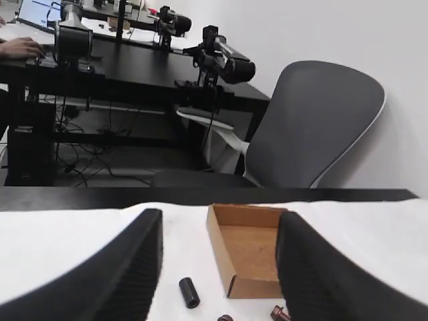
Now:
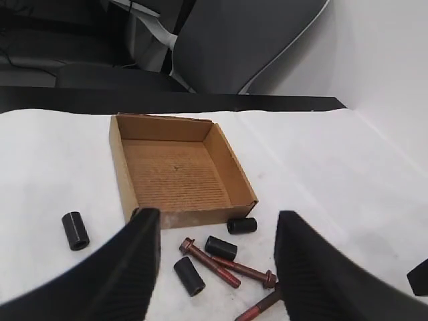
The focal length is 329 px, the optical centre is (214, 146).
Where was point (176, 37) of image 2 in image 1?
[248, 144]
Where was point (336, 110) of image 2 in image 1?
[409, 200]
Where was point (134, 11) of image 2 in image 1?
[213, 126]
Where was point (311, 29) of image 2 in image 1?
[373, 129]
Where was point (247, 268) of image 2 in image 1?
out of view
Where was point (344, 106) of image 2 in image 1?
[417, 196]
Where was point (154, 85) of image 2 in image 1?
[230, 185]
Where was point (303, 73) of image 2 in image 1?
[371, 168]
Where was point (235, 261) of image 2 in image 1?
out of view
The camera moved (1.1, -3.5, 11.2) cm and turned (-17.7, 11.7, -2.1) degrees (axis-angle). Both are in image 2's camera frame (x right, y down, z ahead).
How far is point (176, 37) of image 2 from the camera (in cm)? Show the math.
Match in image 1: (248, 144)
Lens distortion: small
Corrected for the turn = (248, 144) rotated by (17.7, -11.7, 2.1) degrees = (182, 39)
Parallax in x = 182 - 176 = 6 px, too small to triangulate
Estimated depth ≈ 123.4 cm
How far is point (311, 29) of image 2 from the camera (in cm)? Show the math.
Match in image 1: (373, 129)
Lens distortion: small
Corrected for the turn = (373, 129) rotated by (17.7, -11.7, 2.1) degrees = (305, 32)
Parallax in x = 305 - 311 = -6 px, too small to triangulate
Estimated depth ≈ 93.0 cm
